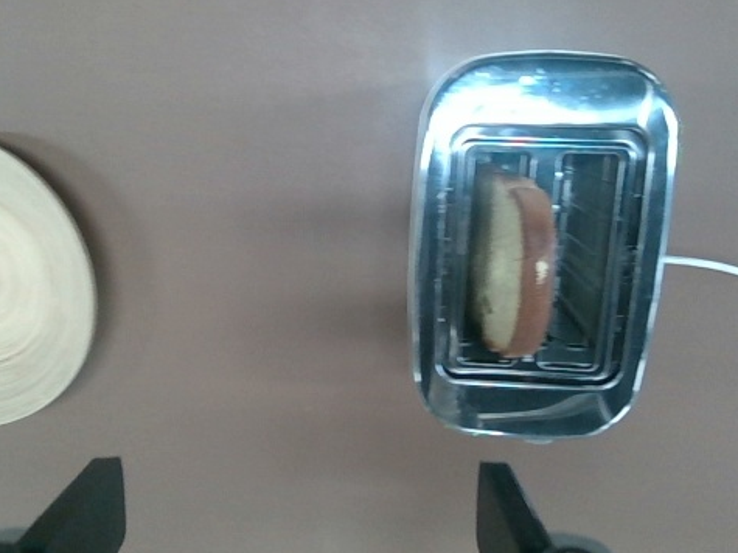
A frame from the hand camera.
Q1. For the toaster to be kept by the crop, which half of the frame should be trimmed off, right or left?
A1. Left.

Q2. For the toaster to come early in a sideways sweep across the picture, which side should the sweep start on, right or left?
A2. Right.

